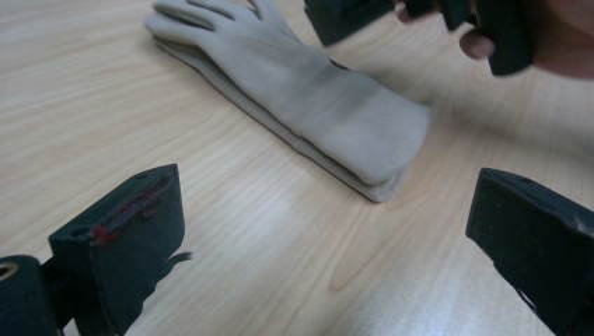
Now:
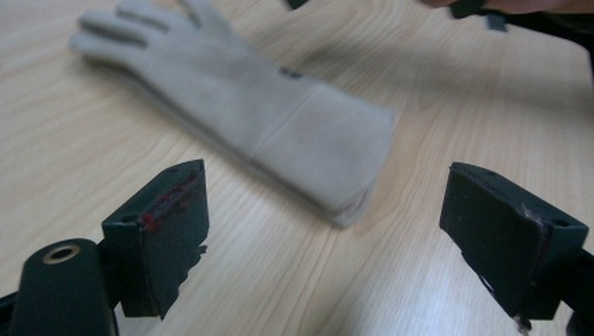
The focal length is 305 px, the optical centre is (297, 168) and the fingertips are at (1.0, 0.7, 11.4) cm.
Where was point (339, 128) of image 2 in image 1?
[381, 115]
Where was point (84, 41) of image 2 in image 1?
[158, 21]
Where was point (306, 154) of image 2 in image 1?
[349, 134]
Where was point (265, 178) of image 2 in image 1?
[310, 151]
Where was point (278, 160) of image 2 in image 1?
[323, 136]
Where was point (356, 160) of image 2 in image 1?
[394, 142]
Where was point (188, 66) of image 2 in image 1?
[250, 50]
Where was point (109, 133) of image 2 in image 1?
[173, 101]
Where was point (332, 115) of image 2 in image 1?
[375, 104]
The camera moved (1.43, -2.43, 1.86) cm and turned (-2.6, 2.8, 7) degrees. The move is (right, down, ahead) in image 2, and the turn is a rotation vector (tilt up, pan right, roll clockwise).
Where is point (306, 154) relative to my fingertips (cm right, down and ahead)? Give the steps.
Same point in image 1: (349, 134)
Lens distortion: small
Without the rotation = (349, 134) rotated by (2.6, -2.8, -7) degrees = (329, 115)
Shift in y = 115 - 154 = -39 px
Pixels from centre = 115 - 168 = -53 px
Depth = (focal length * move down - pixels from centre * move ahead) / shift = (305 * (-2.43) - (-53) * 1.86) / (-39) = (-741.15 - (-98.58)) / (-39) = -642.57 / (-39) = 16.5 cm
Right of the camera = (x - centre x) * depth / focal length = (306 - 297) * 16.5 / 305 = 0.5 cm
Down from the camera = (y - centre y) * depth / focal length = (154 - 168) * 16.5 / 305 = -0.8 cm
From the fingertips = (right, down, depth) - fingertips = (0.5, -0.8, 16.5) - (1.0, 0.7, 11.4) = (-0.5, -1.5, 5.1) cm
Between the fingers? no
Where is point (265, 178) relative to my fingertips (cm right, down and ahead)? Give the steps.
Same point in image 1: (310, 151)
Lens distortion: small
Without the rotation = (310, 151) rotated by (2.6, -2.8, -7) degrees = (292, 137)
Shift in y = 137 - 178 = -41 px
Pixels from centre = 137 - 168 = -31 px
Depth = (focal length * move down - pixels from centre * move ahead) / shift = (305 * (-2.43) - (-31) * 1.86) / (-41) = (-741.15 - (-57.66)) / (-41) = -683.49 / (-41) = 16.7 cm
Right of the camera = (x - centre x) * depth / focal length = (265 - 297) * 16.7 / 305 = -1.8 cm
Down from the camera = (y - centre y) * depth / focal length = (178 - 168) * 16.7 / 305 = 0.5 cm
From the fingertips = (right, down, depth) - fingertips = (-1.8, 0.5, 16.7) - (1.0, 0.7, 11.4) = (-2.8, -0.2, 5.3) cm
Between the fingers? no
